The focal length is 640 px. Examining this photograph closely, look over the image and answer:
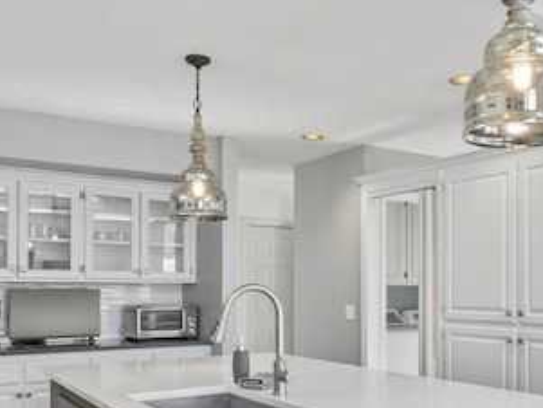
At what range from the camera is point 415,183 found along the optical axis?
4.37 meters

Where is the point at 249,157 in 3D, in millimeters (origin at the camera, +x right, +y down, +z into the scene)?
(-167, -388, 5727)

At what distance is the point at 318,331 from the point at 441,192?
78.6 inches

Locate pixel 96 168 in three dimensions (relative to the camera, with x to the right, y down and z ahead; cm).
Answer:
(-120, -23, 476)

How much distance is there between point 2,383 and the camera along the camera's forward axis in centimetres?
418

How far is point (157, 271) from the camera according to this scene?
511cm

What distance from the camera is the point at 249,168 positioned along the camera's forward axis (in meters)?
6.30

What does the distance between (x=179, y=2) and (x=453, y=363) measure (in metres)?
2.59

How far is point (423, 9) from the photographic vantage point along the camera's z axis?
264cm

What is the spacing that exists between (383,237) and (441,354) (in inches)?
47.1

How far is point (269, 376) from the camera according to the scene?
9.12 ft

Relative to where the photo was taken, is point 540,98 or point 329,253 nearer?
point 540,98

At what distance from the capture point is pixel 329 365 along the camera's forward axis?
3.13 m

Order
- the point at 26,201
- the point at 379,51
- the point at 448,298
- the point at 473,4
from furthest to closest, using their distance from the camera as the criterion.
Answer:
the point at 26,201 > the point at 448,298 > the point at 379,51 > the point at 473,4

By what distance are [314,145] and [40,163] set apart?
1.98 m

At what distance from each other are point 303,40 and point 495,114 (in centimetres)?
173

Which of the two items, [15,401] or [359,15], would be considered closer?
[359,15]

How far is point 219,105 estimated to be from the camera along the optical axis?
4.14 meters

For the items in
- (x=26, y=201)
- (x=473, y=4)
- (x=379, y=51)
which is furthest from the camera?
(x=26, y=201)

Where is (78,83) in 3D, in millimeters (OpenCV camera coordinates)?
(-1042, -647, 3813)

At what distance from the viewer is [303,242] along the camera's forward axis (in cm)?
581

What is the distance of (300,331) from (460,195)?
7.85ft

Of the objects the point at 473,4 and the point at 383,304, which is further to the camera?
the point at 383,304
